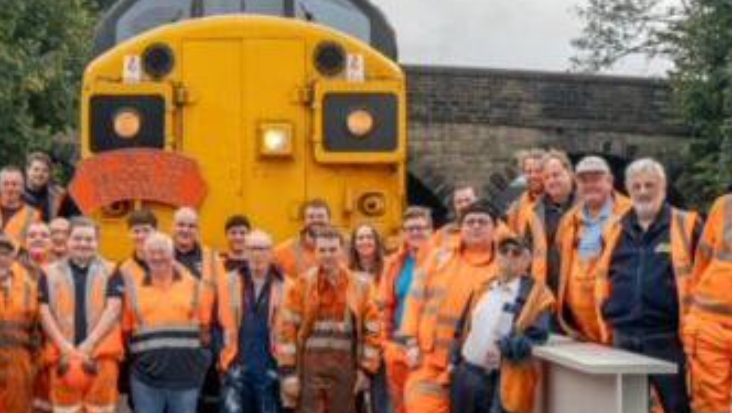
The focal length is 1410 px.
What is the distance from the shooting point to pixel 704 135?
1148 inches

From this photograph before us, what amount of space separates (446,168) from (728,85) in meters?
5.74

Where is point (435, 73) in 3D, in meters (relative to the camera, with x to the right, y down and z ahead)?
(1.43, -2.74, 29.69)

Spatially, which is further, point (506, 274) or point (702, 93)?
point (702, 93)

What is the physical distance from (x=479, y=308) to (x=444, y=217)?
930 inches

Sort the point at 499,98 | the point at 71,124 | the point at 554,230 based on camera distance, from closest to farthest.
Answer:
the point at 554,230 → the point at 71,124 → the point at 499,98

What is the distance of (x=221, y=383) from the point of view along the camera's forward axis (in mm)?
9128

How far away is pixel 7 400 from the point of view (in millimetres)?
8521

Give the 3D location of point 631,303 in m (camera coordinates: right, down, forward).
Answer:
(1.36, 0.50, 7.32)

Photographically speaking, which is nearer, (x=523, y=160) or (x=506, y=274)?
(x=506, y=274)

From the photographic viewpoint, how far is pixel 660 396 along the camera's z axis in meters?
7.17

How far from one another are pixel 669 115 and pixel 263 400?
22392 mm

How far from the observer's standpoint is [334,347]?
28.3ft

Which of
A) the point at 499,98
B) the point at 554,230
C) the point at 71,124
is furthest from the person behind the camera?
the point at 499,98

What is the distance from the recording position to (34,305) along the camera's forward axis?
8616 millimetres

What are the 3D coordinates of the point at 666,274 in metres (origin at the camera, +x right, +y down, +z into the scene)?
(1.52, 0.35, 7.25)

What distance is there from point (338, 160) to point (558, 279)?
3.26 metres

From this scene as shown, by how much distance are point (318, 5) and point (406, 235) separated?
366 cm

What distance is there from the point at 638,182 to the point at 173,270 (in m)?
3.01

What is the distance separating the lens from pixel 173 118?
441 inches

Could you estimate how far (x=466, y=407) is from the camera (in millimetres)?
7772

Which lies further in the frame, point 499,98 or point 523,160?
point 499,98

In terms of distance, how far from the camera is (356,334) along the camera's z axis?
876 centimetres
